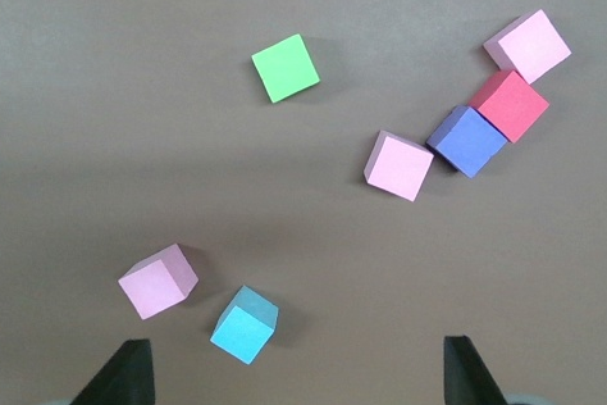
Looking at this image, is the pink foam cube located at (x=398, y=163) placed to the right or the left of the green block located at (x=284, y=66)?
right
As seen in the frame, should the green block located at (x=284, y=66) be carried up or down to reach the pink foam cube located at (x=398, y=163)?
down
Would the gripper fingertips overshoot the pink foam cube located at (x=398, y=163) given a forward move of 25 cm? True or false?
False
